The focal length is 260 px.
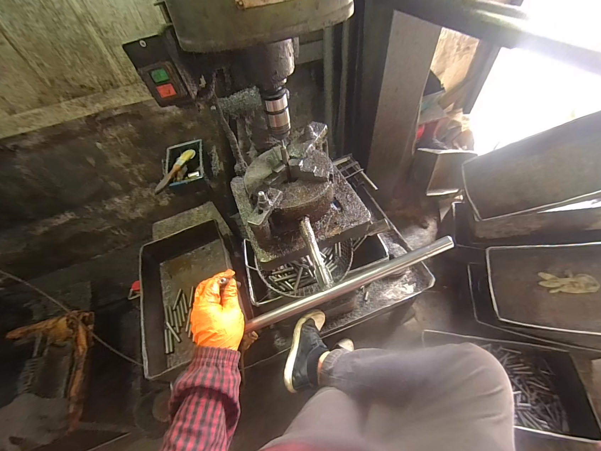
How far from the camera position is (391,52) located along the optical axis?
0.897 metres

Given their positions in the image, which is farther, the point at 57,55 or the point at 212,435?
the point at 57,55

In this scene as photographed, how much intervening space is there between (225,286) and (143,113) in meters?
1.145

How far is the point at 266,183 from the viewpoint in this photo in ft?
1.780

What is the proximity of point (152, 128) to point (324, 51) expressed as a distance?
0.915 metres

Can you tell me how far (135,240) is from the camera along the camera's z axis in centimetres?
193.1

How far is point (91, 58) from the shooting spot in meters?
0.991

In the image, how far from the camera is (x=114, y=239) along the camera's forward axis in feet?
6.225

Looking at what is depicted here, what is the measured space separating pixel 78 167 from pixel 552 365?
242.0 centimetres

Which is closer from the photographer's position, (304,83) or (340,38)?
(340,38)

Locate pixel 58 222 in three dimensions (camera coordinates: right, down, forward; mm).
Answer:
(-1442, -16, 1562)

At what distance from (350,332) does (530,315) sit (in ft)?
2.653

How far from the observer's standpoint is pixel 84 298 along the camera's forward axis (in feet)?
4.114

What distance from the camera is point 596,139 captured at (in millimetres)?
1145

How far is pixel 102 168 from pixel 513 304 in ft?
6.993

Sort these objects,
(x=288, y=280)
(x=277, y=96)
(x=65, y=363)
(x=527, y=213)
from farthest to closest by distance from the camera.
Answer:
1. (x=527, y=213)
2. (x=65, y=363)
3. (x=288, y=280)
4. (x=277, y=96)

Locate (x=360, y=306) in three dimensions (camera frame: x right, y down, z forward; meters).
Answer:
(0.227, 0.308, 1.001)

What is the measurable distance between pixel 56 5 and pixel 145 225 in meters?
1.235

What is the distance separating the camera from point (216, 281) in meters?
0.460

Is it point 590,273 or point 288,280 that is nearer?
point 288,280

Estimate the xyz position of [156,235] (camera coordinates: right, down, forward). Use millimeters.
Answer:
(-619, 45, 1121)

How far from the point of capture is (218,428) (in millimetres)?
365

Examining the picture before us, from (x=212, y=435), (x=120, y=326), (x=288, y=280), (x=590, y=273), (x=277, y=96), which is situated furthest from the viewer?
(x=120, y=326)
